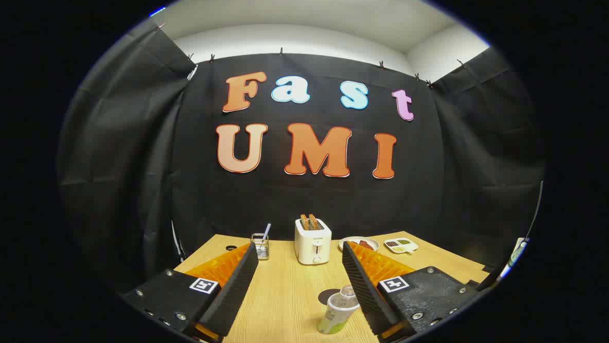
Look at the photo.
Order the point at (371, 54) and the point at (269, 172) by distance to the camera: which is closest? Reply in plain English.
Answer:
The point at (371, 54) and the point at (269, 172) differ in depth, and the closer of them is the point at (269, 172).
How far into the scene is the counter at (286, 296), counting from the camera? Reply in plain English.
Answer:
The range from the camera to the counter at (286, 296) is 348 mm.
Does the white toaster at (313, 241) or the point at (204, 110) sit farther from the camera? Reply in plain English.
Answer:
Between the white toaster at (313, 241) and the point at (204, 110), the more distant from the lens is the point at (204, 110).
